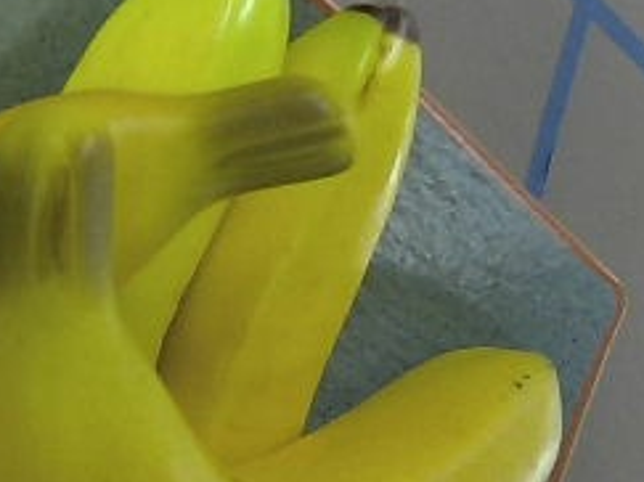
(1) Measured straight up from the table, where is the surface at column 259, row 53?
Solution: 0.088 metres
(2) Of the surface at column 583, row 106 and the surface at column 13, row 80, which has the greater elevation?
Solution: the surface at column 13, row 80
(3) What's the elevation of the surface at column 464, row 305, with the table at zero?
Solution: 0.055 metres
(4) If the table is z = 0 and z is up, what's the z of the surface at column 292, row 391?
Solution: 0.081 metres
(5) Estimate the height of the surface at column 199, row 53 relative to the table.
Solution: 0.088 metres
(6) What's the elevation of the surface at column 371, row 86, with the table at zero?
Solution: 0.088 metres
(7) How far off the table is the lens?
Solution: 0.256 metres
